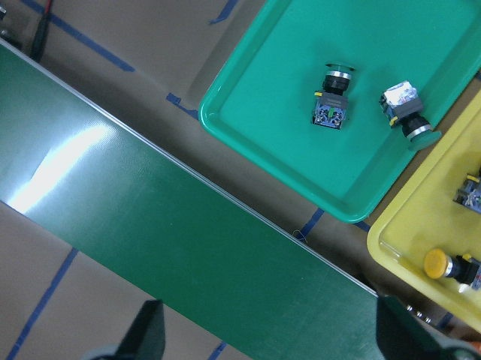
Q: How far is the yellow button near (437,260) from me, looking through this camera? Reply in plain English.
A: The distance between the lens and the yellow button near (437,260) is 45.0cm.
Q: What's the grasp width for the yellow button near (437,260)? Reply in plain English.
A: From the image, the width of the yellow button near (437,260) is estimated at 3.4cm.
